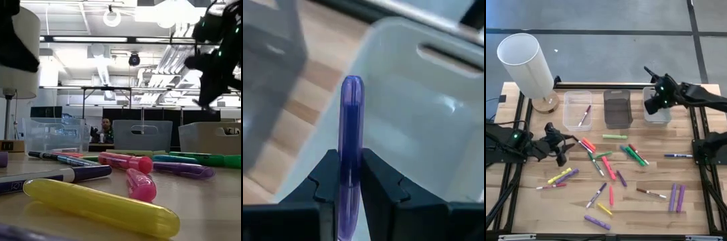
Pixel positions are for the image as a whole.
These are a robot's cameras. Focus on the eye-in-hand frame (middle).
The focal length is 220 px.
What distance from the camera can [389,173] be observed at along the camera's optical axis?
7.9 centimetres

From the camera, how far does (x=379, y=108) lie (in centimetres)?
24.4

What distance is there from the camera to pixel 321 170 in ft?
0.25

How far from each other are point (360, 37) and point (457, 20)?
110 mm

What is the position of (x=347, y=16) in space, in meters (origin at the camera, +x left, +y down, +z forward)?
(0.021, -0.129, 0.267)

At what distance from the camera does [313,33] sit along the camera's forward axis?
0.862 feet

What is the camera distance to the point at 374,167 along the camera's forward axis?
0.08 m

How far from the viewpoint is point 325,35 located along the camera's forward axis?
26.3 cm

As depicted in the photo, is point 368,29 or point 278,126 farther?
point 368,29

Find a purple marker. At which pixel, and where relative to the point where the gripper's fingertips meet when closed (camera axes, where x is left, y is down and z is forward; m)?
(350, 127), offset (-0.001, -0.016, -0.020)

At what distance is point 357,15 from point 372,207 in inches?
9.53

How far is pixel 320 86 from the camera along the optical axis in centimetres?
25.1

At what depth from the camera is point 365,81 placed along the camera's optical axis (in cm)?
24.4

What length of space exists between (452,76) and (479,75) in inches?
0.86

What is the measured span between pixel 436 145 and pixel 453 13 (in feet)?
0.50

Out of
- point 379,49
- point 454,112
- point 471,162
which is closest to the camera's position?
point 379,49

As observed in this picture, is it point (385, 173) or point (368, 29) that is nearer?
point (385, 173)

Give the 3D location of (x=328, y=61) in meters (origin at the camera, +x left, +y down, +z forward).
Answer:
(0.043, -0.071, 0.257)
